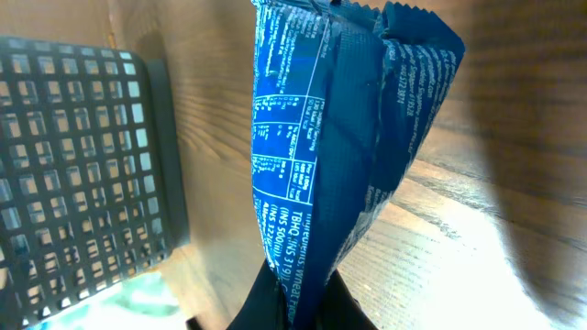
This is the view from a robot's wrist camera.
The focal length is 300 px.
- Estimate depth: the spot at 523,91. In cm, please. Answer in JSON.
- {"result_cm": 10.9}
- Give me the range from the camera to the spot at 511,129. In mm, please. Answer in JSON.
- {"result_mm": 114}
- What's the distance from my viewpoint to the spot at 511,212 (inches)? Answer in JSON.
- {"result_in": 4.7}
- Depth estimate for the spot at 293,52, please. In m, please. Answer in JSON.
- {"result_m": 0.063}
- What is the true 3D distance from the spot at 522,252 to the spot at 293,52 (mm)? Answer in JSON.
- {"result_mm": 125}
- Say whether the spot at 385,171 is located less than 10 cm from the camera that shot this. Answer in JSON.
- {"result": true}
